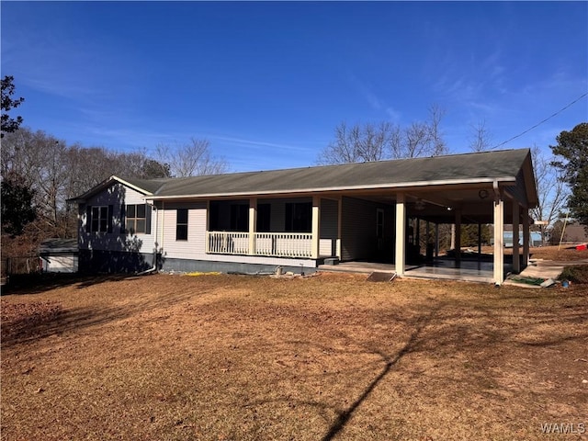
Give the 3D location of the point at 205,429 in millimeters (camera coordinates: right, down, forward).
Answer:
(-739, 1742, 3459)

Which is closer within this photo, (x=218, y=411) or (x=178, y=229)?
(x=218, y=411)

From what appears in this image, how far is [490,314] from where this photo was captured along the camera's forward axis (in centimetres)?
727

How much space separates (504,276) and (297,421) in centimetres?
1077

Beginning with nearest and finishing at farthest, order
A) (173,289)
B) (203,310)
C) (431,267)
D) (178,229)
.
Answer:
1. (203,310)
2. (173,289)
3. (431,267)
4. (178,229)

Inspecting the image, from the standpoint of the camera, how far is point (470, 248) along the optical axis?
3350 centimetres

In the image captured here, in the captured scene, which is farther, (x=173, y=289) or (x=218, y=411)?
(x=173, y=289)

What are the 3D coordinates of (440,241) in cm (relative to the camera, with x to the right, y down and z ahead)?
(1290, 182, 3653)

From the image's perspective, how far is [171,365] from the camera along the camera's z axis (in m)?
5.09

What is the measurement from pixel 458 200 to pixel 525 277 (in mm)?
4257

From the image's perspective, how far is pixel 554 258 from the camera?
77.2ft

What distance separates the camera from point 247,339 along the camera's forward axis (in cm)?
612

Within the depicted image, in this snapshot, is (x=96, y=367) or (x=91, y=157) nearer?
(x=96, y=367)

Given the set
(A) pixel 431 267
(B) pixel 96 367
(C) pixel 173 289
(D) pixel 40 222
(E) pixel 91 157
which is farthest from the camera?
(E) pixel 91 157

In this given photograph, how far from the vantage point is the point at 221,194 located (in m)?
15.1

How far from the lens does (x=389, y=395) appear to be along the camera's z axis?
401 cm

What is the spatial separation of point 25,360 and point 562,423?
20.6 ft

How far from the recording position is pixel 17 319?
8867 mm

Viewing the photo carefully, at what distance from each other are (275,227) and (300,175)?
2328 mm

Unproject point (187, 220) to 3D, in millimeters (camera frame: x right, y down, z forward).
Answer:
(-4376, -19, 17109)

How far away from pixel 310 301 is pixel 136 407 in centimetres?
534

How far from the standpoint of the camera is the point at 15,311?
9844mm

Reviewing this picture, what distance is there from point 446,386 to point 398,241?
25.9 ft
